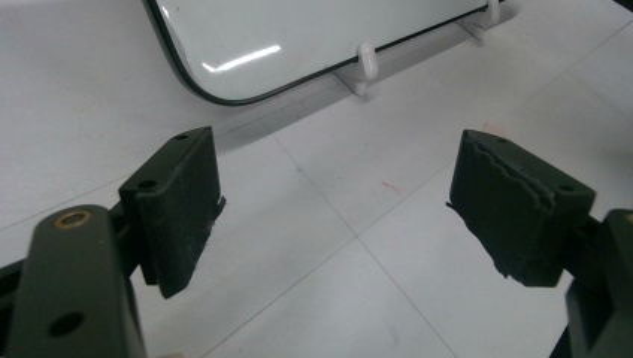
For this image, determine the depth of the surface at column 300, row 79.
18.8cm
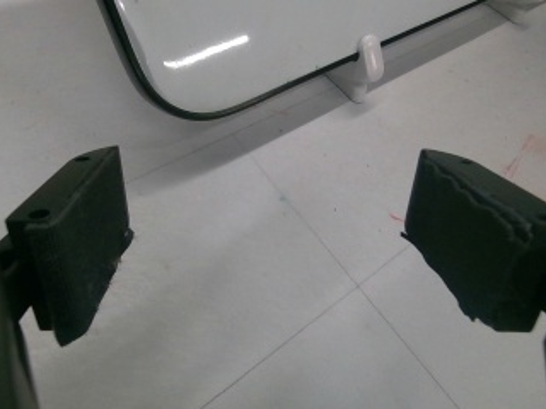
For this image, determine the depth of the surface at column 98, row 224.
8.2cm
